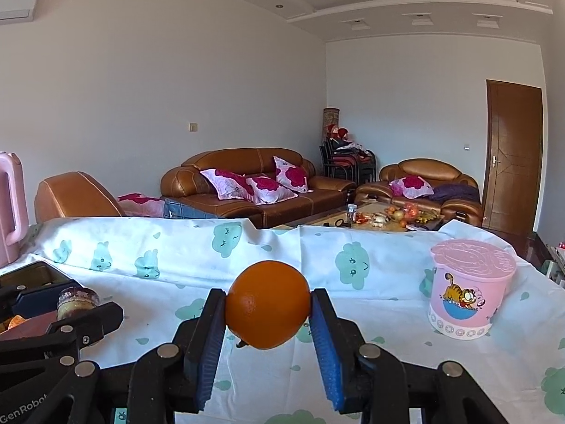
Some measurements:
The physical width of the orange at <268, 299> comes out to 3.2 cm.
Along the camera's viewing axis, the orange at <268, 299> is 10.5 cm out.
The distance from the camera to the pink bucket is 20.9 cm.
